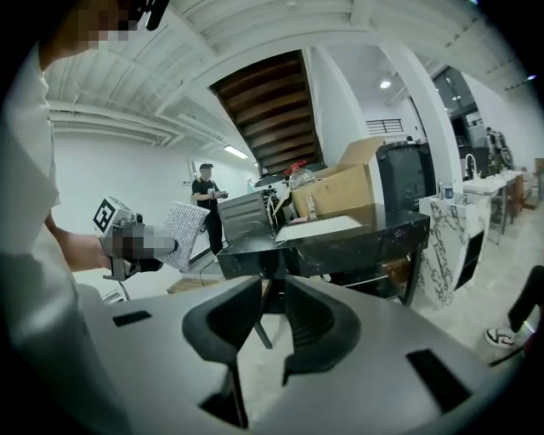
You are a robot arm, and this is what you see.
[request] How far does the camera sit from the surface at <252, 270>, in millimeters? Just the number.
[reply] 565
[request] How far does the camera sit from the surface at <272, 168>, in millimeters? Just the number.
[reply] 2863
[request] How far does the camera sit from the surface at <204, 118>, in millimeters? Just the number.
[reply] 1861
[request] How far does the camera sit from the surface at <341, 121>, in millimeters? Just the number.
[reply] 1164
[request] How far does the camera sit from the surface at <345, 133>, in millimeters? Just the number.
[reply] 1195
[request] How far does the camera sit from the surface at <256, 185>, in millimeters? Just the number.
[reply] 1893
